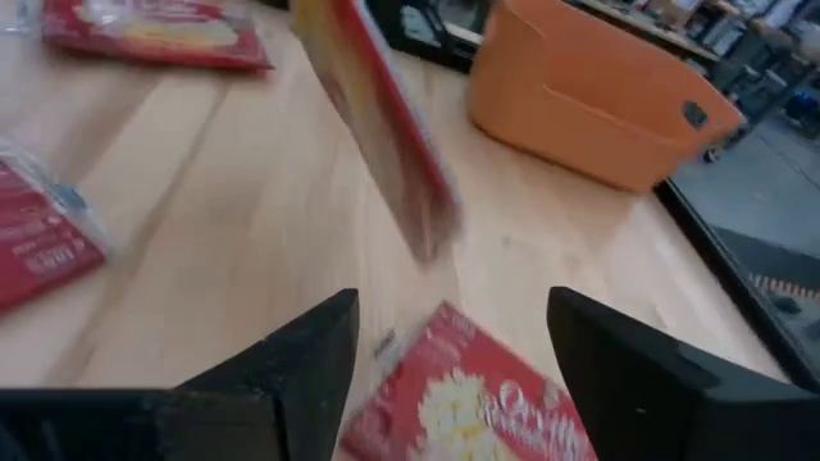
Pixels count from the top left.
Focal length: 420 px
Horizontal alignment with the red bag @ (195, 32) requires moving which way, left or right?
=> Left.
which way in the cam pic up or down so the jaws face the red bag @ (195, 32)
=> Up.
